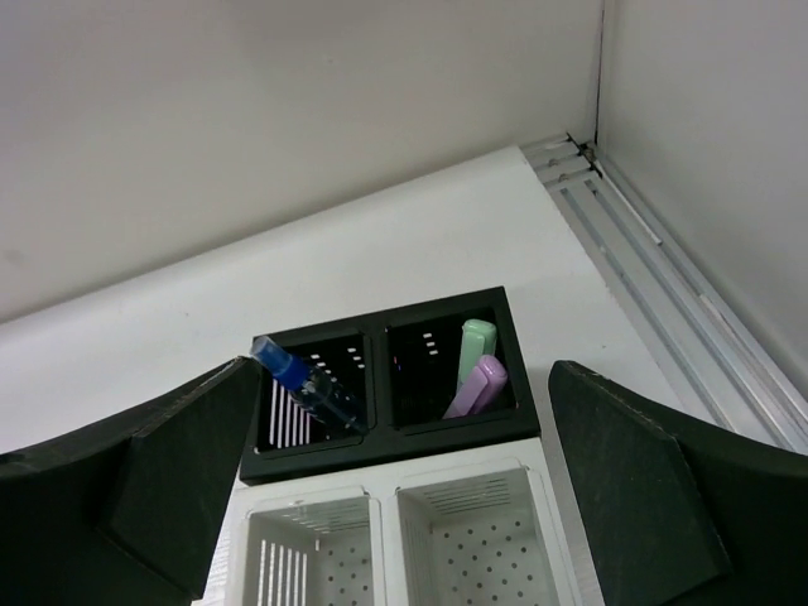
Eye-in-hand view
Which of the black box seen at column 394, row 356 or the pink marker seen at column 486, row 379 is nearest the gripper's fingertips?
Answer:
the pink marker
